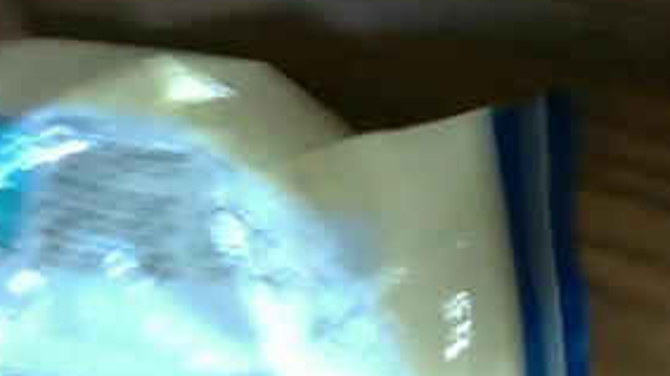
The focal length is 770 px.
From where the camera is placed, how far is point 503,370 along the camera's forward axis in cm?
11.9

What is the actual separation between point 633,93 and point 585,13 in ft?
0.05

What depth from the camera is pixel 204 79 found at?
0.524ft

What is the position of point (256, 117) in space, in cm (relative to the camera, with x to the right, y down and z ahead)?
(-1.4, -1.3, 14.7)

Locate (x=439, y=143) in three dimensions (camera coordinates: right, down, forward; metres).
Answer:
(0.016, -0.007, 0.115)

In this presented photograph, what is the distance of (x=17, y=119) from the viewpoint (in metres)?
0.19

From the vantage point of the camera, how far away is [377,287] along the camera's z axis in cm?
11.9

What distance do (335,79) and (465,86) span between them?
3.2 centimetres

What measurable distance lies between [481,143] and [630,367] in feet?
0.18

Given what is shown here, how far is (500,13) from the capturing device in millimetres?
133

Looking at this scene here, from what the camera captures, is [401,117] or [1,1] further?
[1,1]

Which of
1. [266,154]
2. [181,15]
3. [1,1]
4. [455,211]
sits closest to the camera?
[455,211]

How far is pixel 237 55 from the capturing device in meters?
0.18

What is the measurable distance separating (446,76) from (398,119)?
1.4 cm

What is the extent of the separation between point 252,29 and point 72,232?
0.06 meters

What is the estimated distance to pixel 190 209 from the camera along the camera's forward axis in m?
0.16

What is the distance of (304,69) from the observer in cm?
16.7

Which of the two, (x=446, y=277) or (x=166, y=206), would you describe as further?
(x=166, y=206)

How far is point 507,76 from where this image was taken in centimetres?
13.5

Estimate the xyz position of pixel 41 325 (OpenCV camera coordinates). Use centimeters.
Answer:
(-7.0, 3.3, 18.9)

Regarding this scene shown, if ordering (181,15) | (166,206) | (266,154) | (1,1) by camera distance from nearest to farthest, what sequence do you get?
(266,154) → (166,206) → (181,15) → (1,1)

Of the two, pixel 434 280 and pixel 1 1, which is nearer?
pixel 434 280

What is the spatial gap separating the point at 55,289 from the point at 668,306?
0.14m
